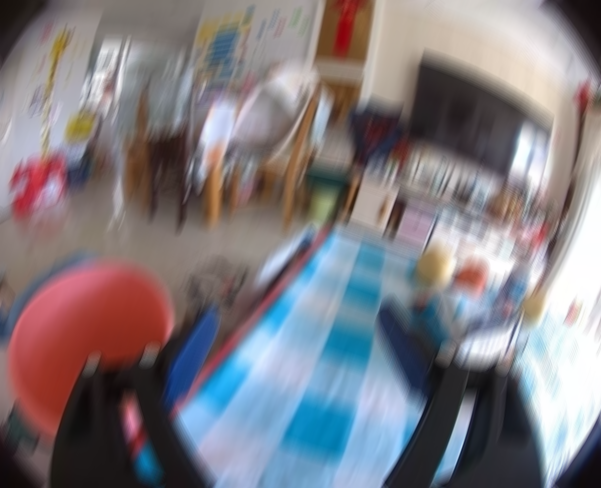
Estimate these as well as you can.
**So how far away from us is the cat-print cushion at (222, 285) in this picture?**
57.9 centimeters

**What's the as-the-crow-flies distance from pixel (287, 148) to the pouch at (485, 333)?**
132.3 centimeters

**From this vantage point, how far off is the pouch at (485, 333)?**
18.5 centimeters

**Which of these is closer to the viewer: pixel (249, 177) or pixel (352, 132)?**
pixel (352, 132)

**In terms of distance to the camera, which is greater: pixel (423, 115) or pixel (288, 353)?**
pixel (423, 115)

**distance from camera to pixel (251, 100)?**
106.5 centimeters

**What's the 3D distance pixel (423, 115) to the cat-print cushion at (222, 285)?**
162.1 centimeters

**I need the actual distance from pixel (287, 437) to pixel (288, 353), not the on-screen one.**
9.6 centimeters

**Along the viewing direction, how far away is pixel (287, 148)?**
128.7 centimeters

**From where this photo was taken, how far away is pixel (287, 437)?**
14.6 centimeters

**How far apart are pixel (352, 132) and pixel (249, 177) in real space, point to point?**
83.5 centimeters

